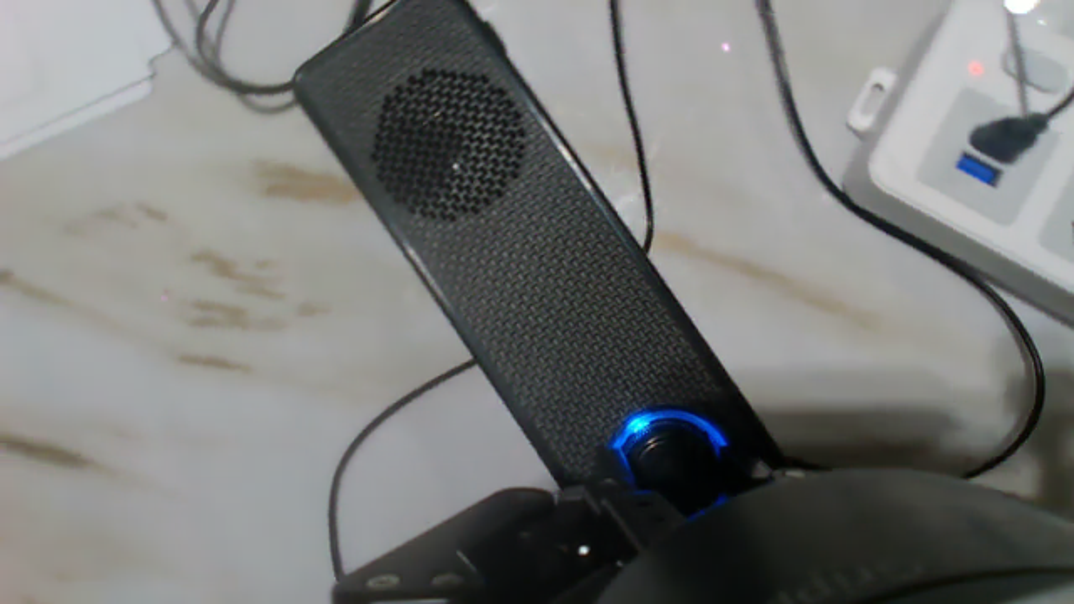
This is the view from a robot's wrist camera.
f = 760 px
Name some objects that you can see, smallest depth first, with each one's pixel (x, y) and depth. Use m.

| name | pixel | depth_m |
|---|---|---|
| black usb cable | [1004, 140] | 0.229 |
| white power strip | [917, 166] | 0.239 |

